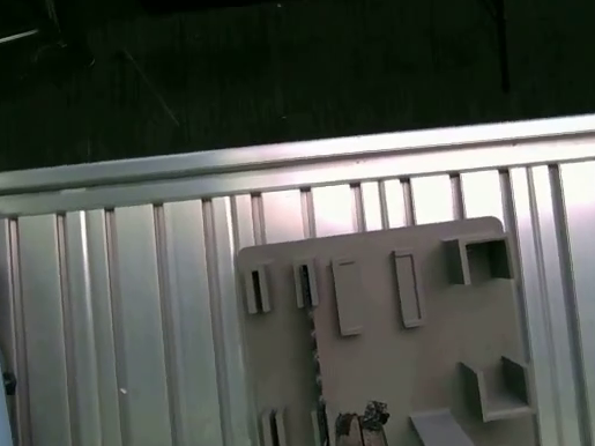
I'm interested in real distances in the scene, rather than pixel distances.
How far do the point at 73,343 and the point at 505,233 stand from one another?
1.112 ft

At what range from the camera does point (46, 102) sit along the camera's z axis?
1267 millimetres

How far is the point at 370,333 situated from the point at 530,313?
0.421 ft

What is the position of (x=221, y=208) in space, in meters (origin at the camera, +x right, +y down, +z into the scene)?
(-0.060, -0.011, 0.369)

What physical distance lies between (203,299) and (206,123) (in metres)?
0.94

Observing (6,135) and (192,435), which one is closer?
(192,435)

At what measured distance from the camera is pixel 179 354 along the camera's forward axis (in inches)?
14.25

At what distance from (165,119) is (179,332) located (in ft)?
3.22

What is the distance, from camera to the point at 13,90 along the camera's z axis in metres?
1.27

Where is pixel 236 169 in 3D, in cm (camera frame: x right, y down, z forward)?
(-4.9, -4.3, 37.4)

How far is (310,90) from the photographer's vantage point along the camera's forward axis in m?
1.21

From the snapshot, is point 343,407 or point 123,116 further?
point 123,116

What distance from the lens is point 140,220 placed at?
373 millimetres

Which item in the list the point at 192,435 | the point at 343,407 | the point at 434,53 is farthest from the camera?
the point at 434,53

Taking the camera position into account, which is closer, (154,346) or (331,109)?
(154,346)

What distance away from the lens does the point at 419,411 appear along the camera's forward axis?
13.36 inches

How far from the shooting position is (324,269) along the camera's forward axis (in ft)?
1.15

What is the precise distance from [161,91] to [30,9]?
32.4cm

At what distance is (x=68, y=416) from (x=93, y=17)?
1.20 metres

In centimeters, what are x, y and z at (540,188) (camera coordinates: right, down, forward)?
(19.4, -2.7, 35.3)

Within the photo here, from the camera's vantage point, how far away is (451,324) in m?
0.34

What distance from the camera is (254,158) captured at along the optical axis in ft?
1.21

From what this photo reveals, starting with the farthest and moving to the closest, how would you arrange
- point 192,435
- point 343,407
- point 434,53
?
1. point 434,53
2. point 192,435
3. point 343,407
